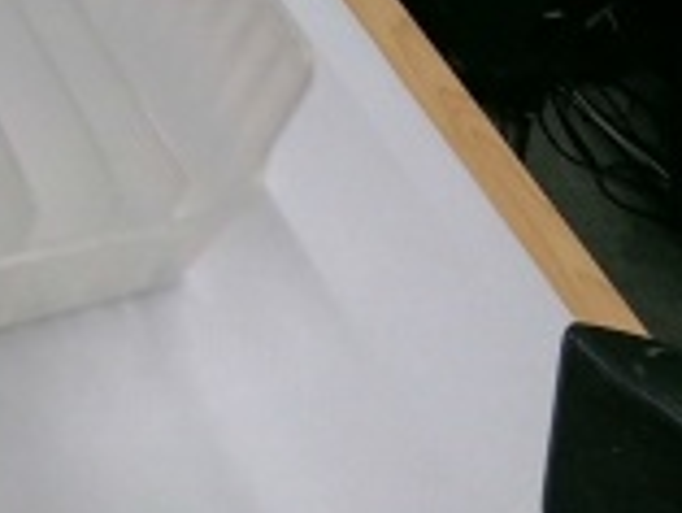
> Are the camera and the spot at (62, 336) separated by more than 67 centimetres? (yes/no)
no
> How far into the scene is the spot at (284, 415), counting from the camera? (in cm) A rough figure will do. Write numbers in words.
thirty-two centimetres
> For this image, determine the depth of the spot at (658, 445). (in cm) A rough figure will do. Write numbers in words.
nine centimetres
> Quick one: depth of the spot at (506, 441)? (in cm) A rough figure will do. Write numbers in words.
thirty-seven centimetres
> So how far away from us is the spot at (71, 276) in this picture? (in cm) A rough figure will do. Write numbers in words.
twenty-seven centimetres
> Estimate how far from the lens the spot at (223, 76) is. (in cm) A rough figure will do. Write numbers in words.
thirty-one centimetres
> how far away is the spot at (145, 476) from the camera in this shot
(in cm) A rough figure will do. Write numbers in words.
twenty-eight centimetres
